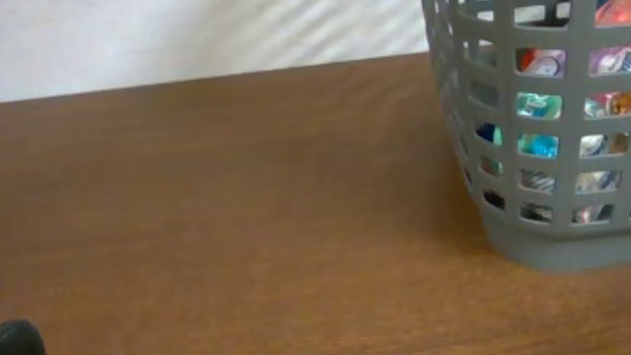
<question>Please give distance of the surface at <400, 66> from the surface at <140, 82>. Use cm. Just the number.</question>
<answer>28.0</answer>
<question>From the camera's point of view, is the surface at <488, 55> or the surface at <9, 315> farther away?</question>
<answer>surface at <9, 315></answer>
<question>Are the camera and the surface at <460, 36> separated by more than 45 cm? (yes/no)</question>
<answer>No.</answer>
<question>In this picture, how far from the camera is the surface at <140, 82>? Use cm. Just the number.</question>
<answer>64.0</answer>
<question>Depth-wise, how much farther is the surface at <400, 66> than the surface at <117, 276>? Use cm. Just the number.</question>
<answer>20.1</answer>
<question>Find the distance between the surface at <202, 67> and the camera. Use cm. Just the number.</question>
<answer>63.0</answer>
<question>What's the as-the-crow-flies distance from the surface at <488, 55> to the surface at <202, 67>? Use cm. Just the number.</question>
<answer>42.1</answer>
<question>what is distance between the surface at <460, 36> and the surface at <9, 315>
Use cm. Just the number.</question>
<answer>31.4</answer>
